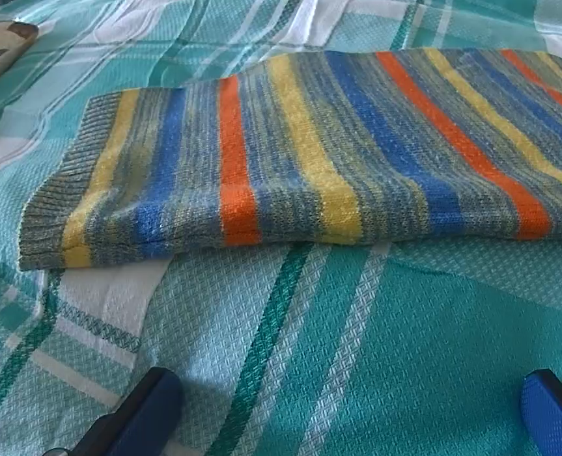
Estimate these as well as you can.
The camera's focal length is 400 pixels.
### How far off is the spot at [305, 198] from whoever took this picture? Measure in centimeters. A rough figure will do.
11 centimeters

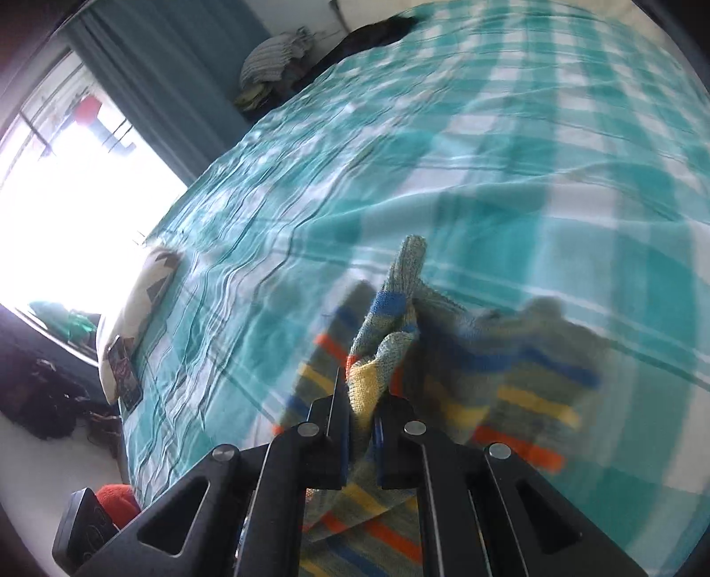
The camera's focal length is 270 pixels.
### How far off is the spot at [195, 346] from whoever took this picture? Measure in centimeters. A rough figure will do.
33 centimeters

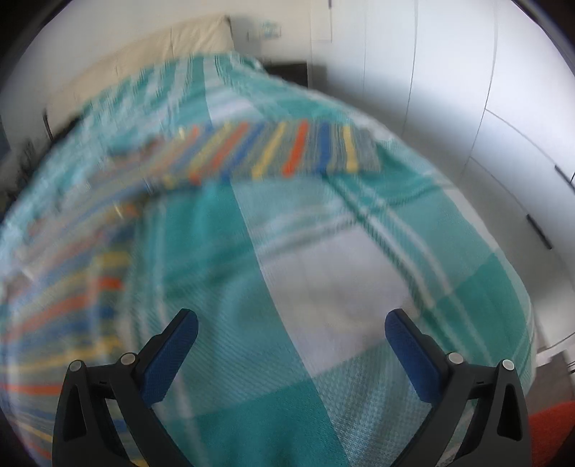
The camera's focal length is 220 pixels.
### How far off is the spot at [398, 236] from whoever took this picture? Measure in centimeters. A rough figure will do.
15 centimeters

